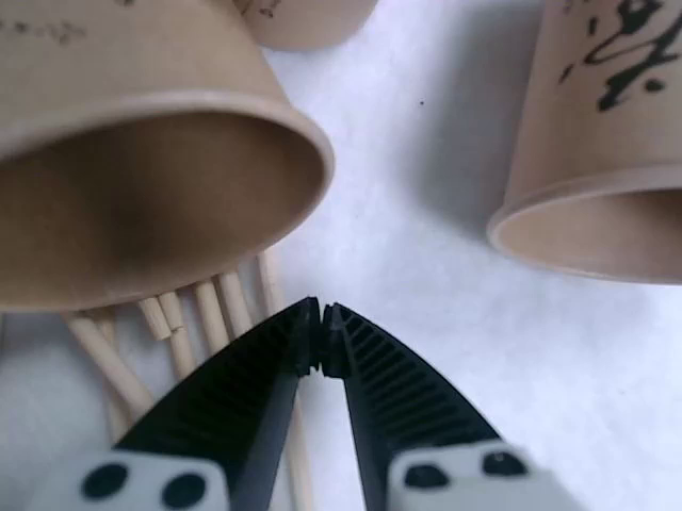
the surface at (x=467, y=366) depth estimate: 6.8 in.
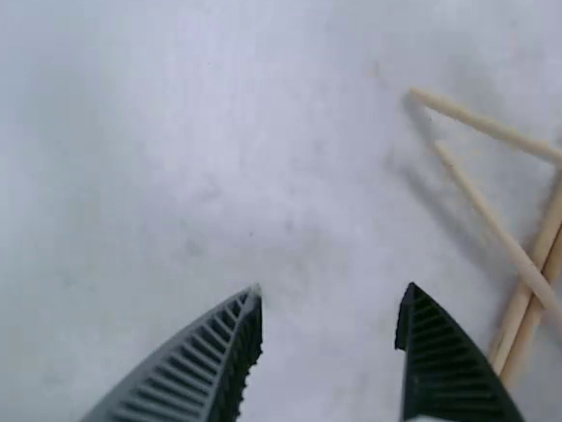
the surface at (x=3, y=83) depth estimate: 6.5 in.
